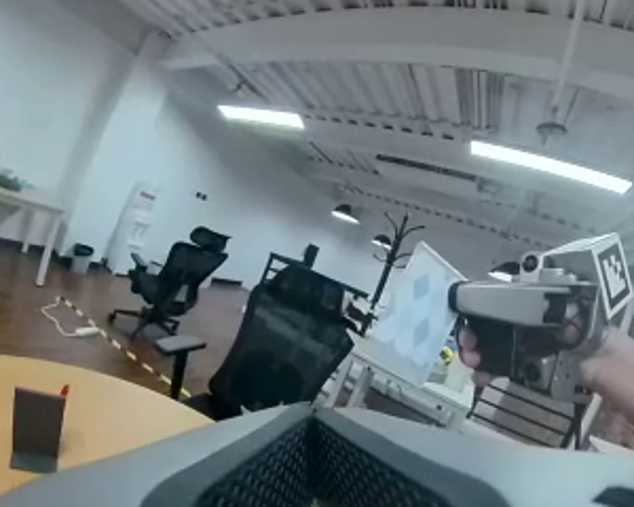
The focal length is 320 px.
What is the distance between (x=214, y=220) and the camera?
5220 millimetres

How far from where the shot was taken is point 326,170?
5.802 m

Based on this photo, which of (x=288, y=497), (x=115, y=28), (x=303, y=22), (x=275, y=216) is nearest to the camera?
(x=288, y=497)

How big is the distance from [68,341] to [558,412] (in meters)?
4.763

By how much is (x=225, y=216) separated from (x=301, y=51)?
3.539 metres

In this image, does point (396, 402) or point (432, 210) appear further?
point (432, 210)

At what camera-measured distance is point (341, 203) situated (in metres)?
5.823

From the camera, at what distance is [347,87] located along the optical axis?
3.299m

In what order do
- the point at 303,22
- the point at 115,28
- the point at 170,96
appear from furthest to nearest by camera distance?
the point at 170,96, the point at 115,28, the point at 303,22

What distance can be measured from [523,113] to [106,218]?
4653mm

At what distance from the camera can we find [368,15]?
6.486 feet

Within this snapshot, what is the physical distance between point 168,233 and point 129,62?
2443mm

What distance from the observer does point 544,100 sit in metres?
2.204

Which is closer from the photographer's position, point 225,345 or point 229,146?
point 225,345

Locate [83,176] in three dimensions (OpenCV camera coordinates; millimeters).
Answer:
(-2649, -859, 3068)

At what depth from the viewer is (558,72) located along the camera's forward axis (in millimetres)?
1459

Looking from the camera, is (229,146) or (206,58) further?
(229,146)

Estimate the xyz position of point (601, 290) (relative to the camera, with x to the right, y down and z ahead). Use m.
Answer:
(0.242, 0.034, 0.220)

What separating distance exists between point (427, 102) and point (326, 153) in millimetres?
2547

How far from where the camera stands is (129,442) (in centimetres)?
55.7

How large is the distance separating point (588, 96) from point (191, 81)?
4500 mm

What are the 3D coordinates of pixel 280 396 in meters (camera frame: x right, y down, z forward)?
(-0.151, 0.592, 1.254)

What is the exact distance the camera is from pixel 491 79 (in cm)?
225.6
